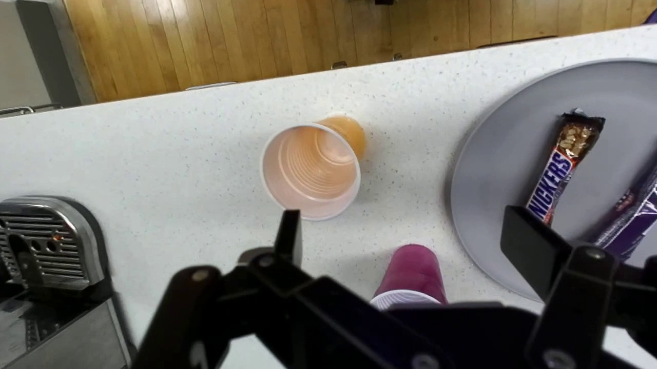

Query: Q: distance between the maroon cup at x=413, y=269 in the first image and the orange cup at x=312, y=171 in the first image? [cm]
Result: 14.9
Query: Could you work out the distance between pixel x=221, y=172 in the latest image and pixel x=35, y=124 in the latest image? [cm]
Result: 30.2
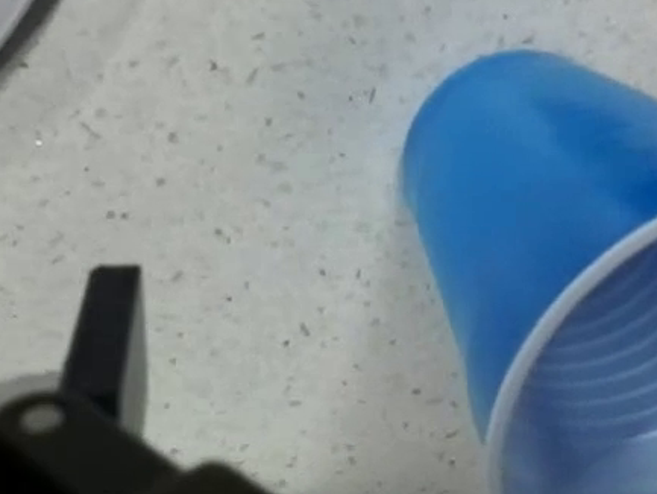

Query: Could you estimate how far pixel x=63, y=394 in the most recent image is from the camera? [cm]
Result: 11.4
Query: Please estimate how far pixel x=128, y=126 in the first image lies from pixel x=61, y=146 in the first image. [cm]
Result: 13.2
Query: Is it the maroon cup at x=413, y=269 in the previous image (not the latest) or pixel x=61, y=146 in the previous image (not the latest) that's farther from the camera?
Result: pixel x=61, y=146 in the previous image (not the latest)
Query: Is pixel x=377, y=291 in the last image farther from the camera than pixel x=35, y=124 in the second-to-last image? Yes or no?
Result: no
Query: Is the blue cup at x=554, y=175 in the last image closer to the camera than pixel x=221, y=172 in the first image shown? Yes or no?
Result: yes
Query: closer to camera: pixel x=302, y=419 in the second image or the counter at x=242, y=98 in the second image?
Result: counter at x=242, y=98 in the second image
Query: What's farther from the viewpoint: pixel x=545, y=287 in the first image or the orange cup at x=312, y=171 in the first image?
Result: orange cup at x=312, y=171 in the first image
